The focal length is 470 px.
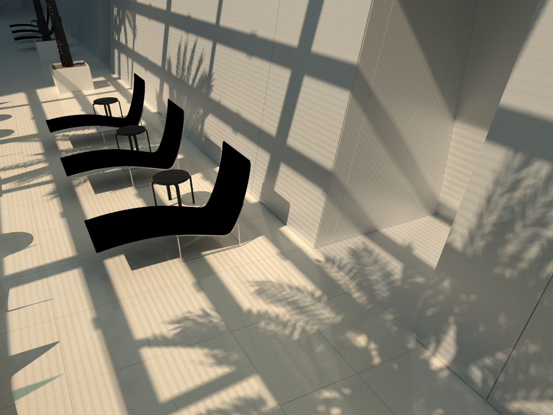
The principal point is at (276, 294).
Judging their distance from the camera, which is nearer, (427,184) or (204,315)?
(204,315)

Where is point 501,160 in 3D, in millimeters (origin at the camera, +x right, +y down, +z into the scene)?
(1803, -1077, 3775)

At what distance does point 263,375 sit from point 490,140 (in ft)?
9.26

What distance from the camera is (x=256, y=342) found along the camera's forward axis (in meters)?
4.83

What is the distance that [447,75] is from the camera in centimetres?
581

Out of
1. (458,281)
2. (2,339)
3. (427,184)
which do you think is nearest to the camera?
(458,281)

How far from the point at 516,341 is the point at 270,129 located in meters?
4.70

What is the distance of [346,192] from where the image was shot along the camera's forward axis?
19.8 ft

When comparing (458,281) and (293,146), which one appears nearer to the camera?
(458,281)

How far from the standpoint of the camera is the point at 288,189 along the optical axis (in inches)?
264

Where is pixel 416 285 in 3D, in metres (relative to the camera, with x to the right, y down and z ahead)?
(1.66, -0.12, 5.58)

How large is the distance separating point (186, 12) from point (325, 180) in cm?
610

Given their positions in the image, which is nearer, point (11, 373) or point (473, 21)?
point (11, 373)

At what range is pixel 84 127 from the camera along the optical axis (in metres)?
11.0

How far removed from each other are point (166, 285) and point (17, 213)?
11.2 ft

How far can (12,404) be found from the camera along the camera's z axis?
4.24 m

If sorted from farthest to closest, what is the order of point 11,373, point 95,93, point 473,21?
point 95,93, point 473,21, point 11,373

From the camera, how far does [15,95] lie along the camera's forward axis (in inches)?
540

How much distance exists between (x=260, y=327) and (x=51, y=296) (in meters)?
2.56

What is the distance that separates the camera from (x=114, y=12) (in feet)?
48.9

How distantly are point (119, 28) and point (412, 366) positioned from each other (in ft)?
48.8

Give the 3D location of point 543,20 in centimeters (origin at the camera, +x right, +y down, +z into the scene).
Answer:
(191, -197, 338)

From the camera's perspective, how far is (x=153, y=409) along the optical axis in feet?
13.6
